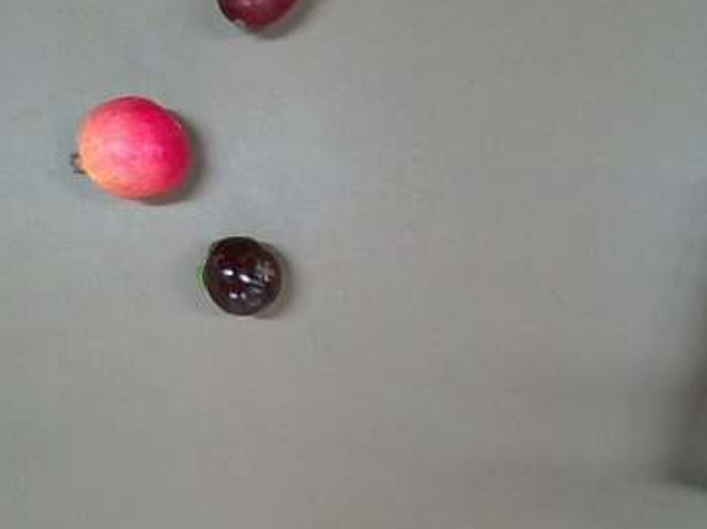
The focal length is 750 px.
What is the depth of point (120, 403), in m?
0.631
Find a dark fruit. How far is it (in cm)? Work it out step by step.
Pixel: (241, 276)
Endpoints: (203, 276), (280, 276)
Size in pixels = 280 - 203 = 77 px
True size: about 5.8 cm
Depth = focal length * true size / size in pixels = 750 * 5.8 / 77 = 56.5 cm
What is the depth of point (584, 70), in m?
0.579
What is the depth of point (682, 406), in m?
0.610
